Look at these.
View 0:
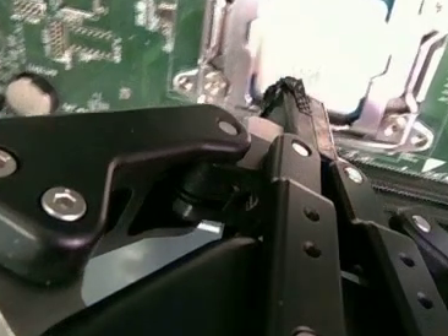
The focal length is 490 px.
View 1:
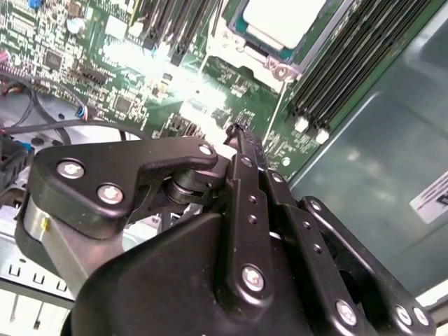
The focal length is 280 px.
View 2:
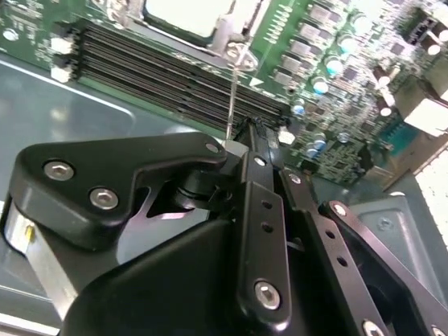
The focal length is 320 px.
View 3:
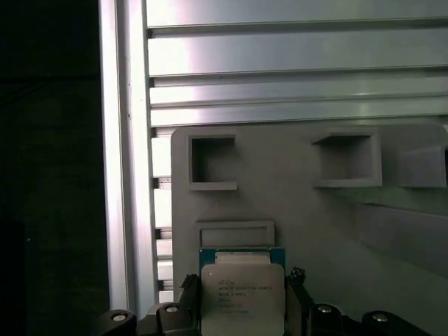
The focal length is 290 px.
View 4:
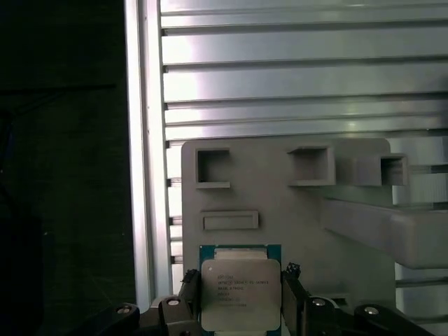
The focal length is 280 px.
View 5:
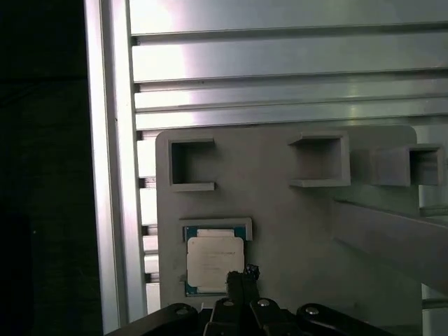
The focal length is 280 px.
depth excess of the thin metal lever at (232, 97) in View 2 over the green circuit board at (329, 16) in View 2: 0.04m.
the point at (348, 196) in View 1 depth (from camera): 0.19m.
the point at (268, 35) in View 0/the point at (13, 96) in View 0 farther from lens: The point at (13, 96) in View 0.
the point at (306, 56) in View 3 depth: 0.23m.
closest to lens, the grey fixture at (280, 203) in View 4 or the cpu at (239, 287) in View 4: The cpu.
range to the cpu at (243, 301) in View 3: 0.15m.
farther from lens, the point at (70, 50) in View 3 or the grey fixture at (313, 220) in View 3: The point at (70, 50) in View 3.
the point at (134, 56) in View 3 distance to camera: 0.23m.
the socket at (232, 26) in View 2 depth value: 0.18m.
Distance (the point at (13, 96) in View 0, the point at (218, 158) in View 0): 0.14m.
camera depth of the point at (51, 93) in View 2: 0.21m.
